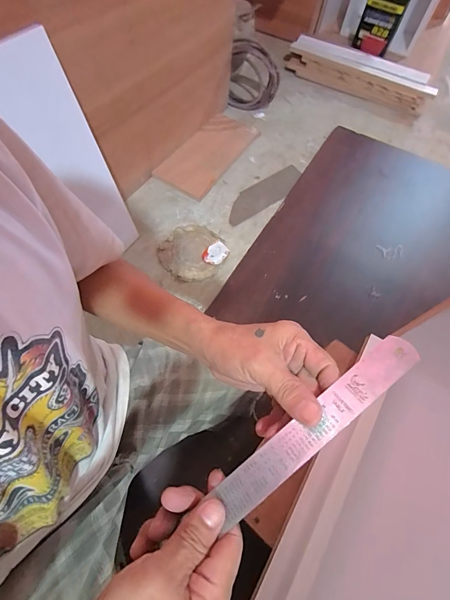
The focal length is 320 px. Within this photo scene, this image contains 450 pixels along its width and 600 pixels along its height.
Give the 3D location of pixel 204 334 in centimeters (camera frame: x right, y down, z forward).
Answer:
(-2.0, 3.1, 31.1)

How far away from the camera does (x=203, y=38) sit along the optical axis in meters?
0.947

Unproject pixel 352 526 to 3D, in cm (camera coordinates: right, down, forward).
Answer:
(23.4, 41.3, 63.6)

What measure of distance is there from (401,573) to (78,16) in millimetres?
1183

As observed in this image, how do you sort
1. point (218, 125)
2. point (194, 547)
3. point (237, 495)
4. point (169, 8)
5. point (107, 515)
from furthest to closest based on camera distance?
1. point (218, 125)
2. point (169, 8)
3. point (107, 515)
4. point (237, 495)
5. point (194, 547)

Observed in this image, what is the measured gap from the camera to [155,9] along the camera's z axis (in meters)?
0.723

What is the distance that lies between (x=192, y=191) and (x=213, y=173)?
11.4 cm

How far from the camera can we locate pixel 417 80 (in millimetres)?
1263

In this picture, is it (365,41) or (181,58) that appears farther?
(365,41)

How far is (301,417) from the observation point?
24.9 cm

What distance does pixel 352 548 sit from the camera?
2.022 ft

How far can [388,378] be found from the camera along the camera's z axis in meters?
0.246

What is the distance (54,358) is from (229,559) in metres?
0.193

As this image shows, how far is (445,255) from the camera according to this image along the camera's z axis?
0.967 meters

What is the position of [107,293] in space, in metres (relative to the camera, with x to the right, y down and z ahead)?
(-0.141, -0.010, 0.386)

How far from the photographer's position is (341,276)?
3.203 feet

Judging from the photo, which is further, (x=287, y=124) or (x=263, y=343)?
(x=287, y=124)

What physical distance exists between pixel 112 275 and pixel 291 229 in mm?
781

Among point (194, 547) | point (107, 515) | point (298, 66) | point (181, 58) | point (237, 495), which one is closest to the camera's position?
point (194, 547)

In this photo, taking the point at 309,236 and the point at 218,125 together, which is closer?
the point at 309,236

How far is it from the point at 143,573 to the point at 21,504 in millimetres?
165

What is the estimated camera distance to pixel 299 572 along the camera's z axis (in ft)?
1.914

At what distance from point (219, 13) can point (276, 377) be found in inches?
46.77
